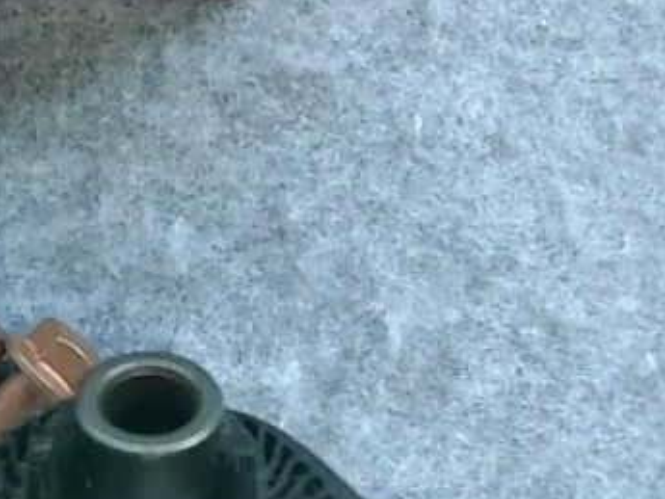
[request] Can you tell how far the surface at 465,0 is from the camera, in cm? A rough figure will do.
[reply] About 18 cm
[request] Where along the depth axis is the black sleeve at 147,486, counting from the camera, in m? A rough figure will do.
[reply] About 0.10 m
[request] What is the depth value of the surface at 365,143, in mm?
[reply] About 174 mm
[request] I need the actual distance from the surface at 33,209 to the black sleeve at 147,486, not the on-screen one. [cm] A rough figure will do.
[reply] About 8 cm
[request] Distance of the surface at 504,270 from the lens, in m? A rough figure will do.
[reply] About 0.17 m
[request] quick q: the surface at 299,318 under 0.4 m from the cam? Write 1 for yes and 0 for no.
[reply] 1
